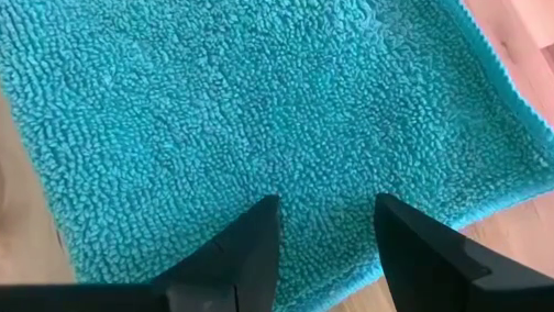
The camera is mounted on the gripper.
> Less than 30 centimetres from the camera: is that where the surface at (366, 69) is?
Yes
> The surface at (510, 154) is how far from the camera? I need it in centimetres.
Around 11 centimetres
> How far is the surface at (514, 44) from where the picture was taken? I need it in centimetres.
Around 12 centimetres
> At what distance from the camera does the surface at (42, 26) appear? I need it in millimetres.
Around 126 millimetres
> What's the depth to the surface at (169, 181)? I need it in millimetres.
Around 117 millimetres
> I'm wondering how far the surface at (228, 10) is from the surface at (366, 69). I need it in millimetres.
Around 53 millimetres
